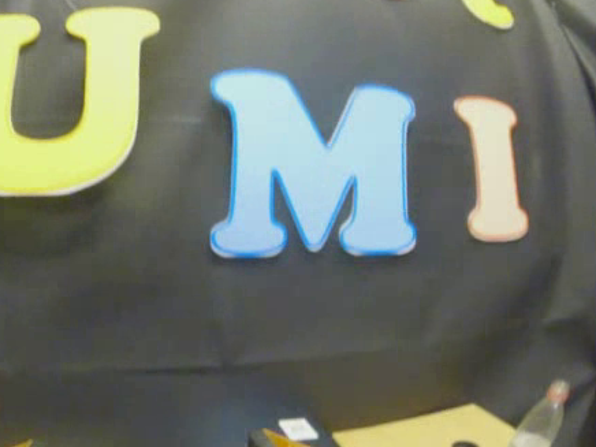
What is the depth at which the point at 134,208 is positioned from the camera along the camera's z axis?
0.56m

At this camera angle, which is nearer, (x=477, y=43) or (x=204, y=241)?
(x=204, y=241)

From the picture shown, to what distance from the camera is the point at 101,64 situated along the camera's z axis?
0.53 metres

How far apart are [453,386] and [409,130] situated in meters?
0.55

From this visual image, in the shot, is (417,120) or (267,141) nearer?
(267,141)

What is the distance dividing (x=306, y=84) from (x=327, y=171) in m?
0.16

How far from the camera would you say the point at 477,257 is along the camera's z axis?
77.6cm

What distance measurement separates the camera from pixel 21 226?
1.641 ft

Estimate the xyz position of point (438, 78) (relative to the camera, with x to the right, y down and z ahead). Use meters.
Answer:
(0.284, -0.299, 0.759)

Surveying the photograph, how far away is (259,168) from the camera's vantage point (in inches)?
24.64

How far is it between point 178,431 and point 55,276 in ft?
1.03

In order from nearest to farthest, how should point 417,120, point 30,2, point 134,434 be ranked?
point 134,434 → point 30,2 → point 417,120

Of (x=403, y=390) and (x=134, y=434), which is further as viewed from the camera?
(x=403, y=390)

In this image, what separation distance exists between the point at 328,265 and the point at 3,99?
55.1cm

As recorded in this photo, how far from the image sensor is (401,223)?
0.72 metres

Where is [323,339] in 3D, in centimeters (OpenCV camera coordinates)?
(4.8, 20.5, 67.7)

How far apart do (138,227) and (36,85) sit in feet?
0.92

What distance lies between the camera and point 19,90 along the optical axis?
49.9 cm

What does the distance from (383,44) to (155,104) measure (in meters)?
0.43

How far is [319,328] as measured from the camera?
673 mm

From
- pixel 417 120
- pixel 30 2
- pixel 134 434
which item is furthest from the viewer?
pixel 417 120

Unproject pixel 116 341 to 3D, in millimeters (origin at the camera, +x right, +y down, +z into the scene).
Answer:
(-251, 193, 563)

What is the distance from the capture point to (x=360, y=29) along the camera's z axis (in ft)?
2.30
